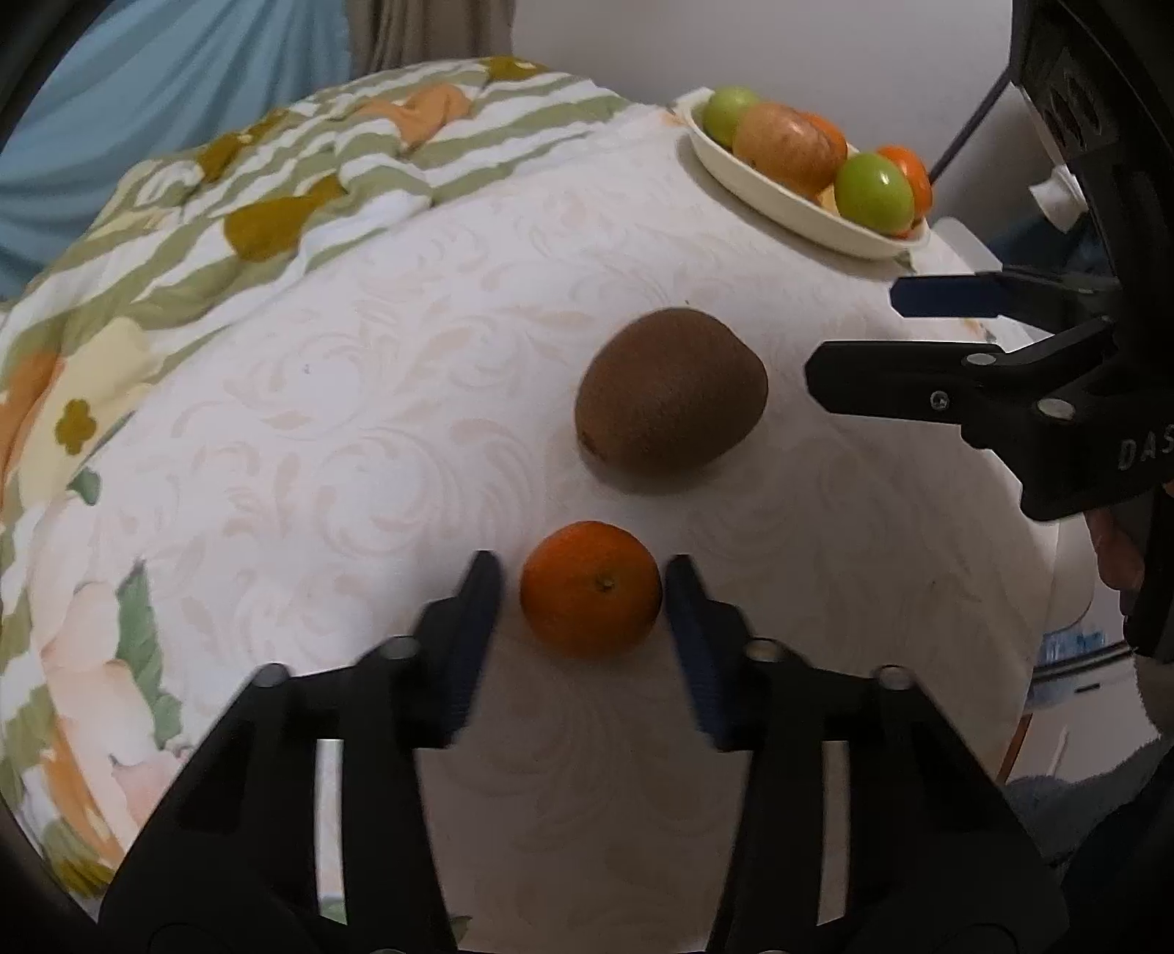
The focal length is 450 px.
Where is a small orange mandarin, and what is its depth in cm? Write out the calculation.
Position in the image: (591, 588)
Endpoints: (519, 590), (661, 590)
Size in the image = 661 - 519 = 142 px
Real size ≈ 3.5 cm
Depth = focal length × real size / size in the image = 450 × 3.5 / 142 = 11.1 cm
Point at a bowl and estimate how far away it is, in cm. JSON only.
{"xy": [764, 188], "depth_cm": 20.8}
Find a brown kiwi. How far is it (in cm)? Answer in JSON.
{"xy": [672, 397], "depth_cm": 12.4}
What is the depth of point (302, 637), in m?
0.110
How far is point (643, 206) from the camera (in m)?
0.226
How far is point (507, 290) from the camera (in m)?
0.182
